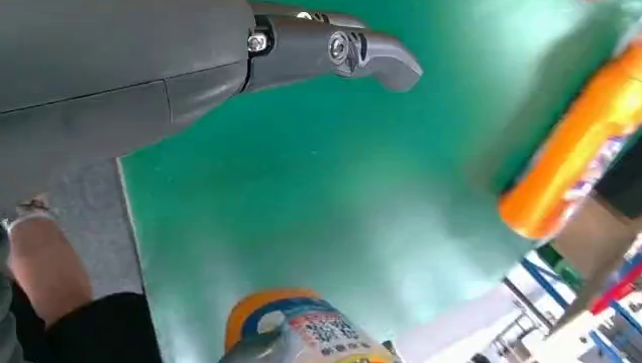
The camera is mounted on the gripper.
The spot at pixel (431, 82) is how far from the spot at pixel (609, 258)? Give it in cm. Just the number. 65.9
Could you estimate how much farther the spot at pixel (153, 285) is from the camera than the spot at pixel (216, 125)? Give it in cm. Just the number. 8.1
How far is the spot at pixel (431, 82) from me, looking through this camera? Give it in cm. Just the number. 32.5
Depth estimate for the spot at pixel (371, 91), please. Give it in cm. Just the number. 30.1
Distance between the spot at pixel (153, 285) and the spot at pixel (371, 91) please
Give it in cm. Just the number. 22.6
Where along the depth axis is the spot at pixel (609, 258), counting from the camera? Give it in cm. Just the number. 77.7
